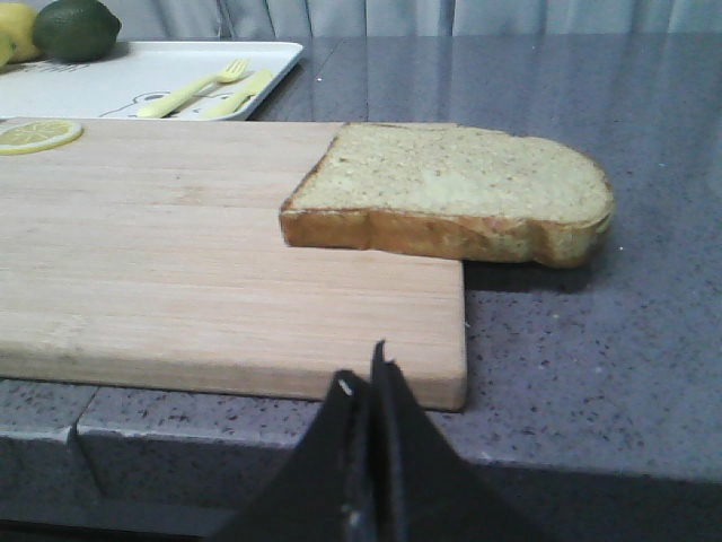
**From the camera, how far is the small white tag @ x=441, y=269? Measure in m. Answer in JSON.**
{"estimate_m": null}

**How much distance separates the camera from the bread @ x=451, y=190? Measure in m. Answer in JSON.**
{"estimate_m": 0.255}

**How far away from the viewer does point x=648, y=375 sit? Measure in m. Answer in JSON.**
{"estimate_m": 0.198}

**Compute the depth of point x=87, y=508 in camera coordinates. Measure in m. Answer in JSON.**
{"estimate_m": 0.201}

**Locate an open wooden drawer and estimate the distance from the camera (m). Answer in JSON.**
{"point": null, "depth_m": null}

